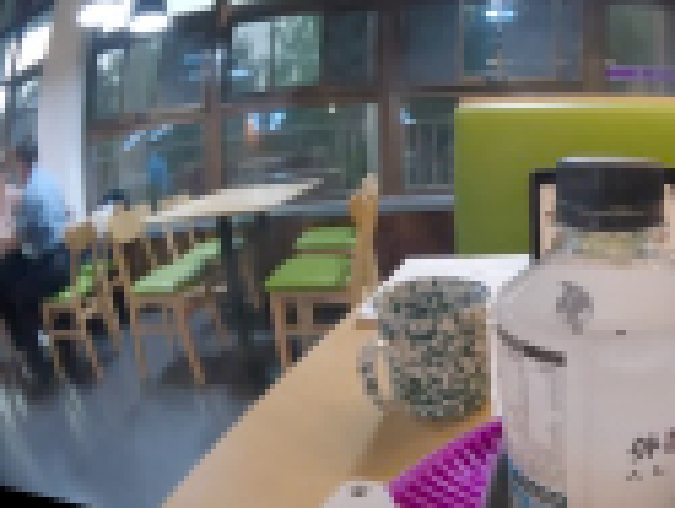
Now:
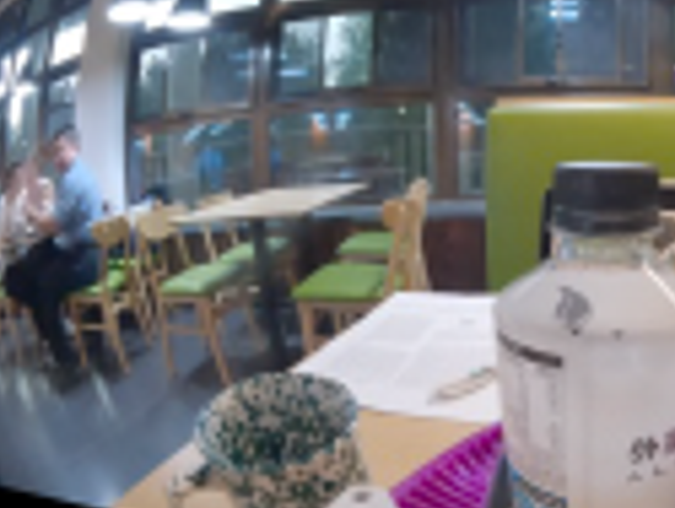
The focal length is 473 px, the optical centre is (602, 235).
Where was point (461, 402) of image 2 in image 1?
hidden
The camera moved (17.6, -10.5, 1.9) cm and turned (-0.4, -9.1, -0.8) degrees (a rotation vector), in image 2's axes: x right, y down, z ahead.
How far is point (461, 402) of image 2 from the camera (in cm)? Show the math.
Same point in image 1: hidden, so can't triangulate
Depth by eye ≈ 47.0 cm
